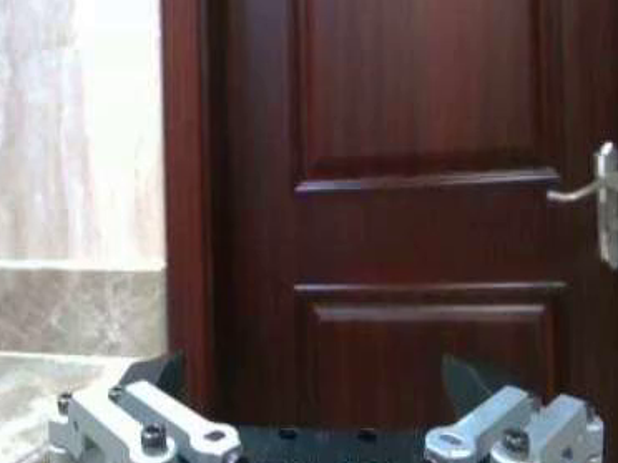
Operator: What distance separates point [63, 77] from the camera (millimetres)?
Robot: 1006 millimetres
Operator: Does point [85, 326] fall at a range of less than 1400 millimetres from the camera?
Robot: Yes
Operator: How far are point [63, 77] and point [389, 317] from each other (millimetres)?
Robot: 697 millimetres
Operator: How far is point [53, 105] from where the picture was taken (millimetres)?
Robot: 1012 millimetres
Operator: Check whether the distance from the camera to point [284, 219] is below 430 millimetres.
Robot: No
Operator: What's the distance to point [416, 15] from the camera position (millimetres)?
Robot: 947 millimetres
